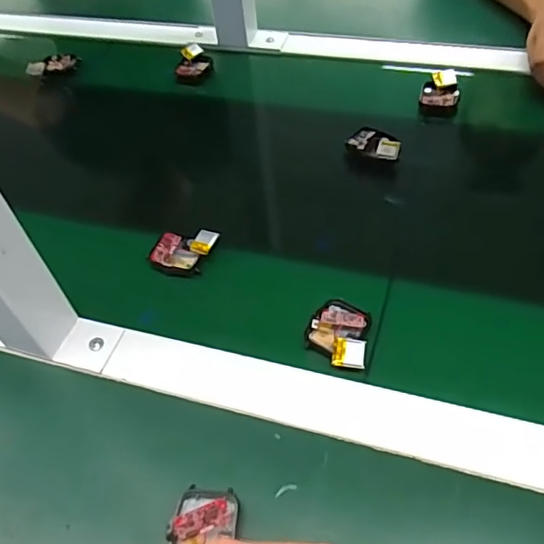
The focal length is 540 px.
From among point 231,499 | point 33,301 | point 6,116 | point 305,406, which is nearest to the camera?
point 231,499

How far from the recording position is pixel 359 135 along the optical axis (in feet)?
1.680

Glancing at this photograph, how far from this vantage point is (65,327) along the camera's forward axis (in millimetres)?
396

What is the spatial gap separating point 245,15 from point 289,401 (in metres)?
0.449

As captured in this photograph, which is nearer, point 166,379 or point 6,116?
point 166,379

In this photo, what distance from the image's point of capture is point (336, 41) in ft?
2.087

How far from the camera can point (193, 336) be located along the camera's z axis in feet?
1.266

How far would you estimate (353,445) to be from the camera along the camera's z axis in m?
0.335

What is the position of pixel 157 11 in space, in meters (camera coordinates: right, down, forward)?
(-0.187, -0.423, 0.879)

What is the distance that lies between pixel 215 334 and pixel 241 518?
12.5cm

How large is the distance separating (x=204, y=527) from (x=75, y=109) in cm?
99.6

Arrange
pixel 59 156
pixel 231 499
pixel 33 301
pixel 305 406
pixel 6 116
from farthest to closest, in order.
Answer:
1. pixel 59 156
2. pixel 6 116
3. pixel 305 406
4. pixel 33 301
5. pixel 231 499

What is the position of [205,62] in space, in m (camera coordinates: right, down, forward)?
(-0.077, -0.243, 0.627)

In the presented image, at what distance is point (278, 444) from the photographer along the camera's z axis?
33.9cm

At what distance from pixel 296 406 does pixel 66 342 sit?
0.177 metres

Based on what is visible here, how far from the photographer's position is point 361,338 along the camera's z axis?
37.8cm

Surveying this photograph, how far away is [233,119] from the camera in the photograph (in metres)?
0.748

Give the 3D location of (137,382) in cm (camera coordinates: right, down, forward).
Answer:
(-9.5, 7.8, 38.4)

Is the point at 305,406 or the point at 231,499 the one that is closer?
the point at 231,499

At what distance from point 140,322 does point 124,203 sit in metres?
0.904

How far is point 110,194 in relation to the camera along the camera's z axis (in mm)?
1210

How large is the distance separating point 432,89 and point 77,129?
810mm
